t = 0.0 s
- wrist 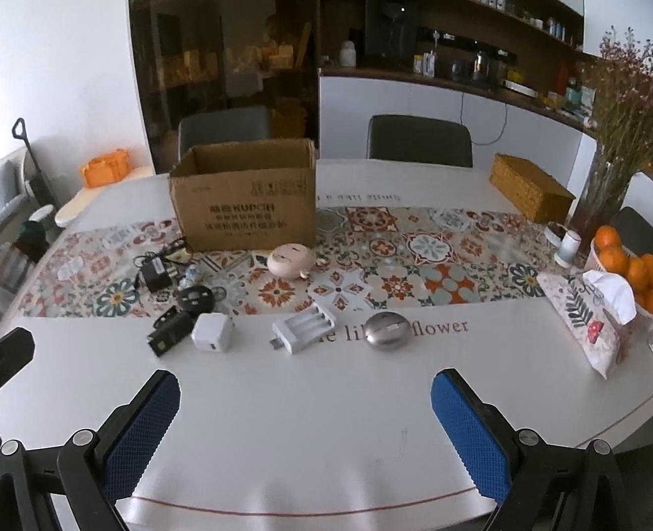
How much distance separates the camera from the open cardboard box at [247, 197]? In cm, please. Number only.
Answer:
45
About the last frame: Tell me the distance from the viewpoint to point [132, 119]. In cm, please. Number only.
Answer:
143
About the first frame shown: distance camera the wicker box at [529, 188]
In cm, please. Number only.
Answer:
66
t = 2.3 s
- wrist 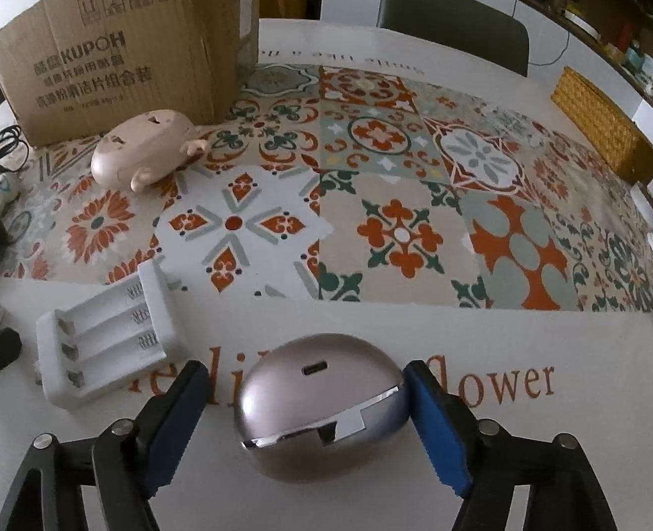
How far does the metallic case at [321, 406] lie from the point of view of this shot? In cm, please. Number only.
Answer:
9
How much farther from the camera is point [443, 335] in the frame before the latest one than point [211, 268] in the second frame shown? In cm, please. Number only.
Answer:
25
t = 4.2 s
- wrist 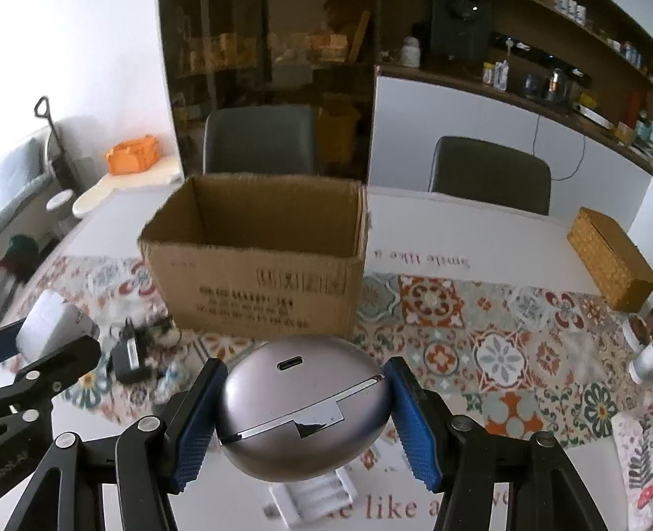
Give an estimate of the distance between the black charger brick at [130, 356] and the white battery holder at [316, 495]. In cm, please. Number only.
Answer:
27
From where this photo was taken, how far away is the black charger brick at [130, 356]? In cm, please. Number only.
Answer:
30
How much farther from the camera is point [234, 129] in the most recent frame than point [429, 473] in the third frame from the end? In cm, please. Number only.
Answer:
67
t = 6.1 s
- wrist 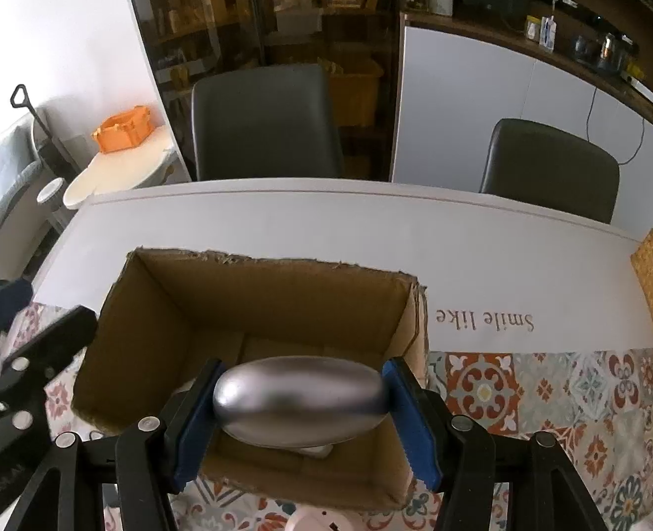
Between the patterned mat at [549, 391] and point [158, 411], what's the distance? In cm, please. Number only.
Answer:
46
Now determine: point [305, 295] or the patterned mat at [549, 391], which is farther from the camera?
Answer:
patterned mat at [549, 391]
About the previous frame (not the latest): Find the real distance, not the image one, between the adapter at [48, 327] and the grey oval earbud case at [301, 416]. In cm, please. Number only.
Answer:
13
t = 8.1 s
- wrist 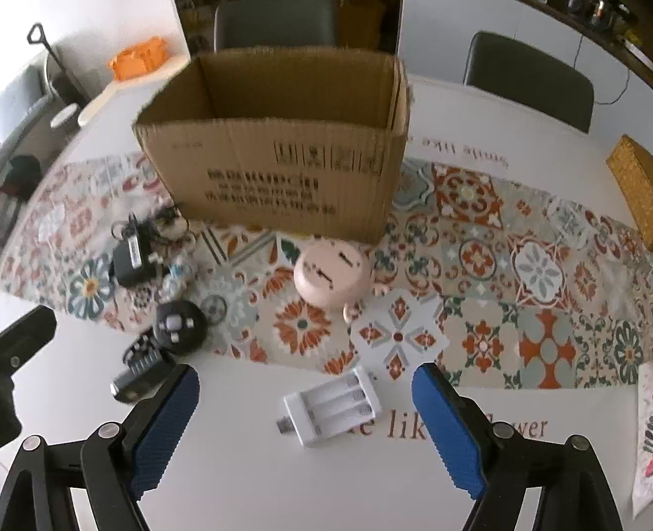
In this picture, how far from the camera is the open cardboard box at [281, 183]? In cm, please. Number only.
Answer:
26
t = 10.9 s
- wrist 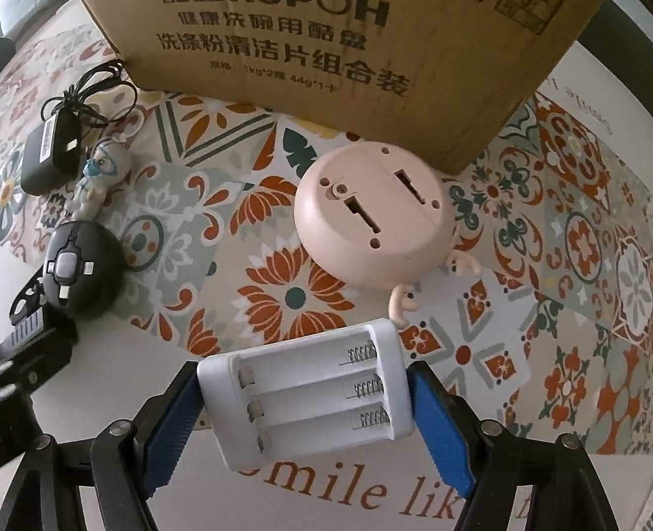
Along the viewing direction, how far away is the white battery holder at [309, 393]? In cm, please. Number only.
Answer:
10
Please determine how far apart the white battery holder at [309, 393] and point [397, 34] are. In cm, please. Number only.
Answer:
14
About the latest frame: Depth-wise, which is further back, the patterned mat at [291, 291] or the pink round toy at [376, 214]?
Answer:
patterned mat
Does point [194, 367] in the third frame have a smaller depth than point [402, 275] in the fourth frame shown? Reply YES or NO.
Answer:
NO
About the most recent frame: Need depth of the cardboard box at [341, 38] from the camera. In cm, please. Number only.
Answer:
10
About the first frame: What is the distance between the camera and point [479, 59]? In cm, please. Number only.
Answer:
120
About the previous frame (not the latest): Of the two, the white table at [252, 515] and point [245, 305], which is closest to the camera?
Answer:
white table at [252, 515]
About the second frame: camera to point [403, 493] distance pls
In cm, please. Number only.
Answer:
10
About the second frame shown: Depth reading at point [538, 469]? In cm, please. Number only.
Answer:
5
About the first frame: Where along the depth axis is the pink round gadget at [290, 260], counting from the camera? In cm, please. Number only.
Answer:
45
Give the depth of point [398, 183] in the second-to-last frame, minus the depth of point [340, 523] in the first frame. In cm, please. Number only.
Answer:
16
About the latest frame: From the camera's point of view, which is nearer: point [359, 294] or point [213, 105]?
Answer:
point [359, 294]
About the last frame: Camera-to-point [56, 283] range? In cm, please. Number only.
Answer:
11
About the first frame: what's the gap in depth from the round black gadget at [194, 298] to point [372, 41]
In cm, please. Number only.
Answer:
87
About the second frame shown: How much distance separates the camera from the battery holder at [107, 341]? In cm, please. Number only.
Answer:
11
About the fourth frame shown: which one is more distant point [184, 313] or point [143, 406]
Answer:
point [184, 313]
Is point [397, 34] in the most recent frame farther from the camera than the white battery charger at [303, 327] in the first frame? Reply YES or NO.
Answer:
NO
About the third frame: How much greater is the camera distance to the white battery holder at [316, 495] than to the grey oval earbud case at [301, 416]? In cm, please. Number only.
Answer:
15
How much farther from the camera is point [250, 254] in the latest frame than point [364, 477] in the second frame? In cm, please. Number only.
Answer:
5
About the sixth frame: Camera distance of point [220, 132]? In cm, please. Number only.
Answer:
17
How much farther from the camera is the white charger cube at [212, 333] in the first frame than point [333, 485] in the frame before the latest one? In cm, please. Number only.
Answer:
14
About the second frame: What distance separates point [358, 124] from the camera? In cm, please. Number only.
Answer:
23
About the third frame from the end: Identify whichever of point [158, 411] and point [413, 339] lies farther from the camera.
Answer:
point [158, 411]
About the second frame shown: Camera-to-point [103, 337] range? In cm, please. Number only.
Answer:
11
